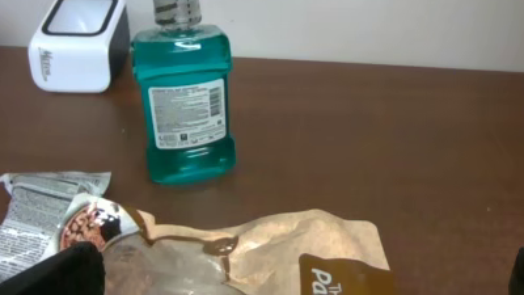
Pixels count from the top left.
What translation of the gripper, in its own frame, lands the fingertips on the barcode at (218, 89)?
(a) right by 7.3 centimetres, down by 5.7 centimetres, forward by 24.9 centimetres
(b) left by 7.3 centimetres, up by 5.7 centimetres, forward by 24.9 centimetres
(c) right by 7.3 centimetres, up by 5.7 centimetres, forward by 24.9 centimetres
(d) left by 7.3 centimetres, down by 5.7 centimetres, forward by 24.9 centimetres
(d)
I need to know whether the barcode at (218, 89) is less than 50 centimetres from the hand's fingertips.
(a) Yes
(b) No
(a)
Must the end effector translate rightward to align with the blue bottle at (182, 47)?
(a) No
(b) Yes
(a)
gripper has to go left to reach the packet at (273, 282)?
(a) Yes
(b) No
(a)
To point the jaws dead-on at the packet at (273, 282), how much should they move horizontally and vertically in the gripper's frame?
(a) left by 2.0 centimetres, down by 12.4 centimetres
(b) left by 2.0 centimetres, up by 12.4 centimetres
(a)
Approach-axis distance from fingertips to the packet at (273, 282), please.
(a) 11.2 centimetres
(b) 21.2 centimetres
(a)
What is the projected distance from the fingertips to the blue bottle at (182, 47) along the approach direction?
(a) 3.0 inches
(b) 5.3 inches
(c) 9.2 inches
(c)
